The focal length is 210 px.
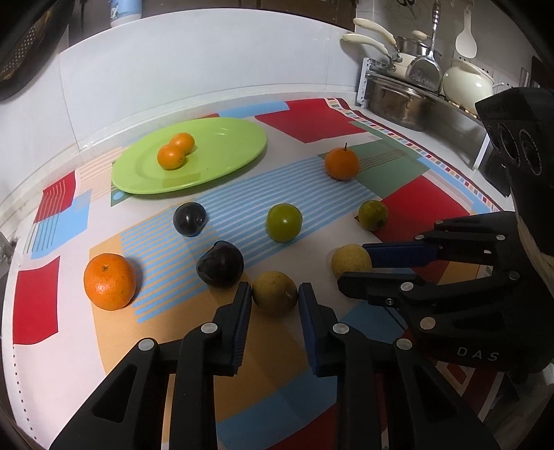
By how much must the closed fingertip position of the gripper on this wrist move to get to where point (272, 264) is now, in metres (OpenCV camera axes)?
(-0.001, -0.013, 0.023)

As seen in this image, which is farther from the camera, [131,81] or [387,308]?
[131,81]

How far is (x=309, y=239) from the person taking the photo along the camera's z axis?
0.559 feet

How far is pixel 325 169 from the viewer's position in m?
0.244

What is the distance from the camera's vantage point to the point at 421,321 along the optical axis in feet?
0.215

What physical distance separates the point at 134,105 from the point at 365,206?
0.390m

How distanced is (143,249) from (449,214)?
0.343 m

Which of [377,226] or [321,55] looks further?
[321,55]

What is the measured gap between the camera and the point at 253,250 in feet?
0.529

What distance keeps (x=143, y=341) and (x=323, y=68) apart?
612 mm

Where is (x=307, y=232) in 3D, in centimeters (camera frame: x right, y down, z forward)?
(2.8, -0.2, 17.6)

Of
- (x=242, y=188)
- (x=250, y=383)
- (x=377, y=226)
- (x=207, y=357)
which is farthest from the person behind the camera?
(x=242, y=188)

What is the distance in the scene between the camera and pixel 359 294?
0.398ft

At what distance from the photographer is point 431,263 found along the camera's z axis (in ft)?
0.508

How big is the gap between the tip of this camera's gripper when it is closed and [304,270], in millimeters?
31

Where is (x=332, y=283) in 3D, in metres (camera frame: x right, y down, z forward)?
(0.041, 0.034, 0.144)

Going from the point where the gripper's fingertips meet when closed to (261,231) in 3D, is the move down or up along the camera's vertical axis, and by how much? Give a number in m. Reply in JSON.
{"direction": "up", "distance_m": 0.037}

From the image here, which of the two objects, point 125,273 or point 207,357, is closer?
point 207,357

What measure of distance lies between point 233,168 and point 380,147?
265mm

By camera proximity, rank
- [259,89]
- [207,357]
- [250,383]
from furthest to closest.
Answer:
1. [259,89]
2. [250,383]
3. [207,357]

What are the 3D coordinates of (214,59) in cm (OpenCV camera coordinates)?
(-11.1, -32.5, 28.3)

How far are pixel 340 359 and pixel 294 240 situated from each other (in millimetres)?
113

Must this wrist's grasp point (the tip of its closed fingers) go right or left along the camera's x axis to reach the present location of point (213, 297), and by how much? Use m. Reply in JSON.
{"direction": "left", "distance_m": 0.041}

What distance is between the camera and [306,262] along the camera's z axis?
15.6cm

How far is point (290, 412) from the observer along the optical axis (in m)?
0.087

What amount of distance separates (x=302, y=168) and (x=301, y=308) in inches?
7.12

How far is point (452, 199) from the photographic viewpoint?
22.8 cm
